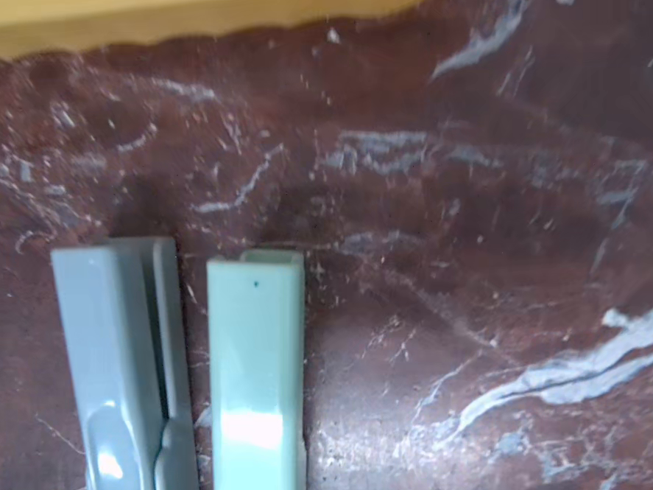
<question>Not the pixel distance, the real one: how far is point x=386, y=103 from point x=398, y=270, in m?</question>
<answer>0.053m.</answer>
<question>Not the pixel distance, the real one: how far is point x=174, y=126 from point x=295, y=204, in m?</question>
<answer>0.049m.</answer>
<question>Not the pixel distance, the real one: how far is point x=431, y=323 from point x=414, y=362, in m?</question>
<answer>0.015m.</answer>
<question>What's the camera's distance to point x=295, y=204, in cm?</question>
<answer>17.9cm.</answer>
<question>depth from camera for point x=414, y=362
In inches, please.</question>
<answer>6.9in.</answer>
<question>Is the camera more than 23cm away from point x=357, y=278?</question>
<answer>No.</answer>
